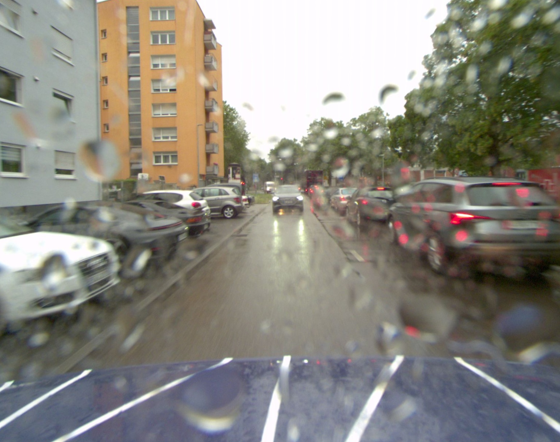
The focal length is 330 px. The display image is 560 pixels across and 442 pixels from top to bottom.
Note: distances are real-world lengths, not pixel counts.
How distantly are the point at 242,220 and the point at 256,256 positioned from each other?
8.16 meters

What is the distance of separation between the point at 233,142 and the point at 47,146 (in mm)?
47788

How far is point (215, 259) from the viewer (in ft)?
26.4

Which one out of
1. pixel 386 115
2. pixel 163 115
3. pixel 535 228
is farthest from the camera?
pixel 386 115

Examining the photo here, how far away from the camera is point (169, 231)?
22.1 ft

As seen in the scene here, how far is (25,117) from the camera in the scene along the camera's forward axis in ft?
42.6

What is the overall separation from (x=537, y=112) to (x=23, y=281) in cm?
1730

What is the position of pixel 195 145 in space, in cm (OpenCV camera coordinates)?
(-968, -870, 3769)

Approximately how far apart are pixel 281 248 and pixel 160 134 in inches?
1338

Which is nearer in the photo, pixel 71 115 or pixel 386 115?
pixel 71 115

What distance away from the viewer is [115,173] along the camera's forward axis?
3878 centimetres

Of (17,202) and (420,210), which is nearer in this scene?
(420,210)

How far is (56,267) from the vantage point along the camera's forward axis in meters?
4.11

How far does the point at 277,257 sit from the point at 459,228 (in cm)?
408

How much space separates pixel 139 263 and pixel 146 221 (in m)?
0.84

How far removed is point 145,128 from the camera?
124ft

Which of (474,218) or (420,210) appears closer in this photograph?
(474,218)

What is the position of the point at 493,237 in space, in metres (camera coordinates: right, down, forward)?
(3.03, 0.23, 4.69)

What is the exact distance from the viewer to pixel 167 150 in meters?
37.8

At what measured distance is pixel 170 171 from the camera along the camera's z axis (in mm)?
38131

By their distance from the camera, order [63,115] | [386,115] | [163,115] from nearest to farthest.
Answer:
1. [63,115]
2. [163,115]
3. [386,115]

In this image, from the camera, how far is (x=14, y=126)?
12.6 m

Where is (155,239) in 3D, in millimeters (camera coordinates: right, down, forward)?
(-2328, 327, 6359)
